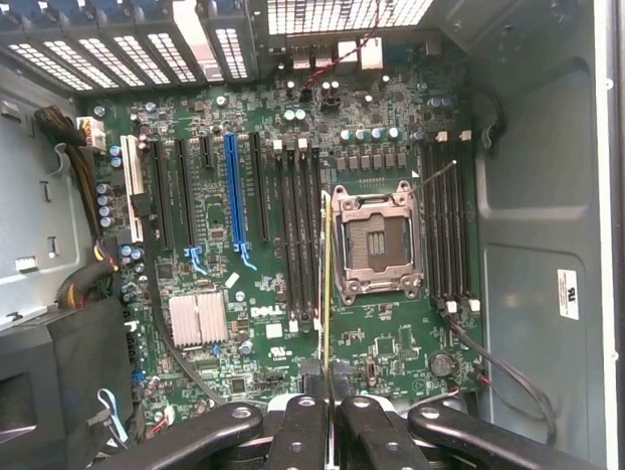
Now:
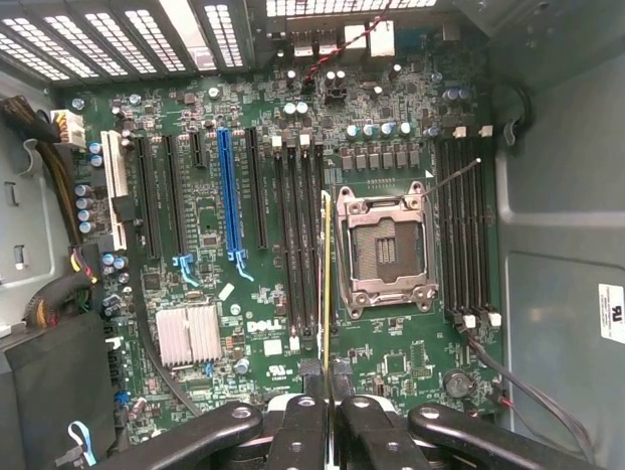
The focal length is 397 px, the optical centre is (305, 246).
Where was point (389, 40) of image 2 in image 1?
[377, 55]
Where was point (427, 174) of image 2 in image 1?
[413, 174]
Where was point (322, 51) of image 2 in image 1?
[318, 64]
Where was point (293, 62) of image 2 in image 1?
[293, 74]
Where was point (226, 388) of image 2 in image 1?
[232, 368]
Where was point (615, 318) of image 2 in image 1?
[570, 298]
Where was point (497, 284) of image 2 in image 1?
[477, 273]
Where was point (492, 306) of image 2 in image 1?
[472, 293]
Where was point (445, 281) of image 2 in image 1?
[430, 270]
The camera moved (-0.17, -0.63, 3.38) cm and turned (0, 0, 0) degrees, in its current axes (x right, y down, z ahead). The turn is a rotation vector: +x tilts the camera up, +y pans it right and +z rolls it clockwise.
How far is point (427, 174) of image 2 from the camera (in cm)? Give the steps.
Match in image 1: (413, 174)
Lens distortion: small
Without the rotation = (413, 174) rotated by (0, 0, 0) degrees = (413, 174)
Parallax in x = 413 - 427 = -14 px
Pixels from centre = 413 - 305 = 108 px
Depth = (focal length * move right - pixels from centre * move ahead) / parallax = (397 * (-0.17) - 108 * 3.38) / (-14) = (-67.49 - 365.04) / (-14) = -432.53 / (-14) = 30.9 cm
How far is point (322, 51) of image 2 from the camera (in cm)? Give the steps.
Match in image 1: (318, 64)
Lens distortion: small
Without the rotation = (318, 64) rotated by (0, 0, 0) degrees = (318, 64)
Parallax in y = 64 - 51 = 13 px
Pixels from centre = 64 - 246 = -182 px
Depth = (focal length * move down - pixels from centre * move ahead) / parallax = (397 * (-0.63) - (-182) * 3.38) / 13 = (-250.11 - (-615.16)) / 13 = 365.05 / 13 = 28.1 cm
